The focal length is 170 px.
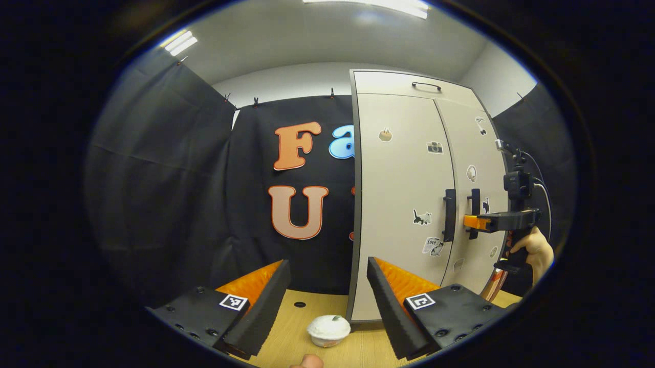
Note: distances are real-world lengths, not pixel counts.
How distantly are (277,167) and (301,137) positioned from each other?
0.245m

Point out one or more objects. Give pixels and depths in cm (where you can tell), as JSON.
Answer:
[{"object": "table", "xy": [291, 331]}, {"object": "small cup", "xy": [328, 330]}, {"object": "shoe cabinet", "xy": [404, 204], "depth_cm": 36.2}]

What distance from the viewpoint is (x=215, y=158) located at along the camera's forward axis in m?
0.787

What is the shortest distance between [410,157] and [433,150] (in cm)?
7.9

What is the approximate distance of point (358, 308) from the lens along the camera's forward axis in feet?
1.122

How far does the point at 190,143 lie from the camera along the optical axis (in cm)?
57.1

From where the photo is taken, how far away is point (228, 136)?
90.7 cm

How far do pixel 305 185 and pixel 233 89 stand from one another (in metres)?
2.102

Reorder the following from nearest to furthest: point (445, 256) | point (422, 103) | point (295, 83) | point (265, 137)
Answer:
1. point (445, 256)
2. point (422, 103)
3. point (265, 137)
4. point (295, 83)

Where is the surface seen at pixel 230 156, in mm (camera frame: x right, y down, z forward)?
(-608, -212, 888)

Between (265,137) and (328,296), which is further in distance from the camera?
(265,137)

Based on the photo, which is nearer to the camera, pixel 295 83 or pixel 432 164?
pixel 432 164

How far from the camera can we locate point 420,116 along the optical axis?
38.6cm

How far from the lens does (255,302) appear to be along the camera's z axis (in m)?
0.068

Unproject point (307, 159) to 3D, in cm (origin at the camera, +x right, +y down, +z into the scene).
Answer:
(-11.0, -16.6, 88.8)

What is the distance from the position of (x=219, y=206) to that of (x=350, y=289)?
0.802 metres

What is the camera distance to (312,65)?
62.34 inches

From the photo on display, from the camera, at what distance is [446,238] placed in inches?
11.61
